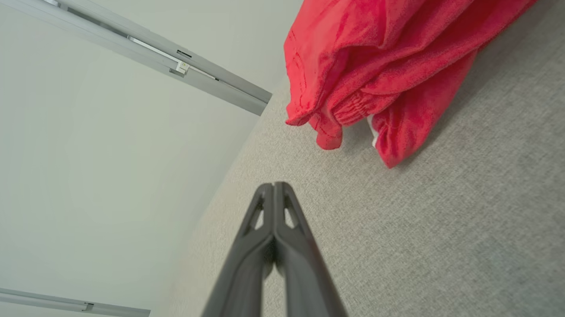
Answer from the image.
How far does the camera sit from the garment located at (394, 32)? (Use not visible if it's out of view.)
about 4.8 inches

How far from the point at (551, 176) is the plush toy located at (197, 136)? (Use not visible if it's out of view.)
not visible

